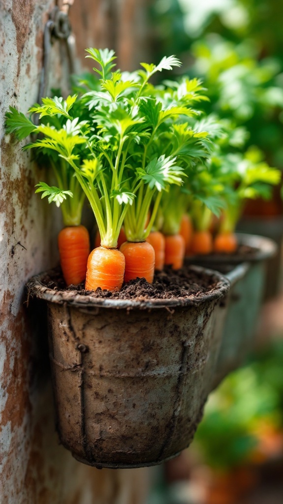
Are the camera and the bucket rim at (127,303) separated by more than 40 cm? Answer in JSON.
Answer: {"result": true}
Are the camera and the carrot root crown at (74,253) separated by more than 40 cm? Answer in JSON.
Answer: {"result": true}
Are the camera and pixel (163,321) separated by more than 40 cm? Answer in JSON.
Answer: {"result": true}
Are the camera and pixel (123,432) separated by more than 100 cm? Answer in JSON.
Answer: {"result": false}
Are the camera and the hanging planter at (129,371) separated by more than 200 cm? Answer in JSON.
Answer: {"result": false}
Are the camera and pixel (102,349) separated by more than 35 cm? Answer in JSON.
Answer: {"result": true}
